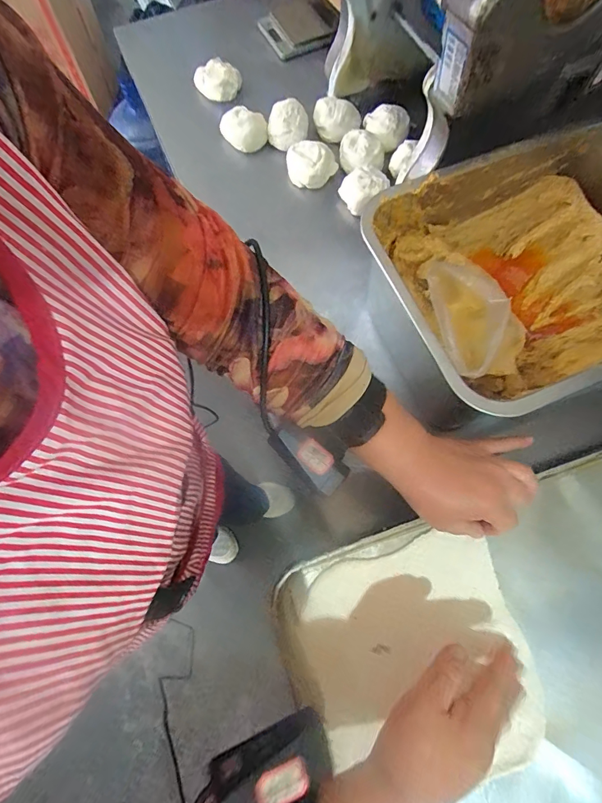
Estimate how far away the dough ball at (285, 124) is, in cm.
62.5
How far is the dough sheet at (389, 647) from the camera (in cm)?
35.4
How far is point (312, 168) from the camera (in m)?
0.585
